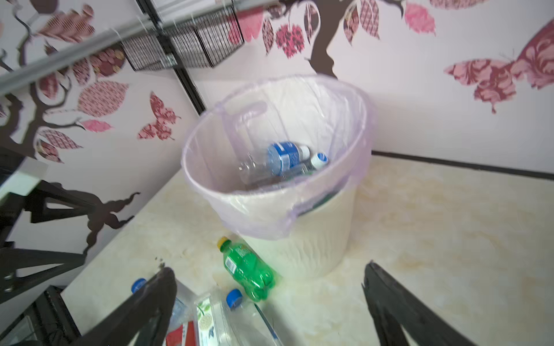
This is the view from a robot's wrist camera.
What's the spacing between the jaw tips and the green bottle?
Answer:
32.8 cm.
